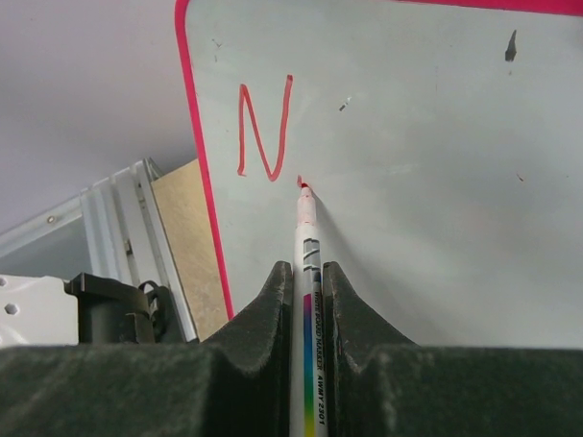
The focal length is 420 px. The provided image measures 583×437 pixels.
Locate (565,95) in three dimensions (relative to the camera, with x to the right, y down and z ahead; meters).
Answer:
(0.076, -0.034, 0.111)

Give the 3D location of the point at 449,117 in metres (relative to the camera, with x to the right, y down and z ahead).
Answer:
(0.052, -0.033, 0.134)

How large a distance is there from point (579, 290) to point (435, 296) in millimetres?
54

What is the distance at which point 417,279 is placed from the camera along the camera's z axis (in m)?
0.175

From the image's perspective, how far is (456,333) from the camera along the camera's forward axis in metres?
0.176

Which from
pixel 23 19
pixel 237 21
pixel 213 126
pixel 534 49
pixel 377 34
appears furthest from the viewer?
pixel 23 19

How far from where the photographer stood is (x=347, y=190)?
17.6cm

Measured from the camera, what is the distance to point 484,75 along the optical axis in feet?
0.400

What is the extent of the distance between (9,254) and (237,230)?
1.406 feet

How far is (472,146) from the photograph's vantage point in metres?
0.134

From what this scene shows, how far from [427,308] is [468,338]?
0.068 feet

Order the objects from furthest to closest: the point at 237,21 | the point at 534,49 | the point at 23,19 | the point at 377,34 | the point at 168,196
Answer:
the point at 168,196
the point at 23,19
the point at 237,21
the point at 377,34
the point at 534,49

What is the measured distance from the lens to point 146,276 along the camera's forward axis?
0.458 m

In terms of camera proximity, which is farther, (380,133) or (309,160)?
(309,160)

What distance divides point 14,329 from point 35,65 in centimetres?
30.8

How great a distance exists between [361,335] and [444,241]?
90mm

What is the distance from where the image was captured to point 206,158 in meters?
0.225

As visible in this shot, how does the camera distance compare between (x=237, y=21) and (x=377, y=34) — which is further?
(x=237, y=21)

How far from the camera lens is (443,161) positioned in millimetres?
143

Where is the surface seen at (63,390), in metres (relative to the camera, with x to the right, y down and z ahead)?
(-0.021, 0.016, 0.038)

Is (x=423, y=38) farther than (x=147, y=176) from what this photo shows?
No

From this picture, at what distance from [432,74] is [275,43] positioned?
6.4cm

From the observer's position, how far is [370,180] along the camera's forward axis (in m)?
0.166
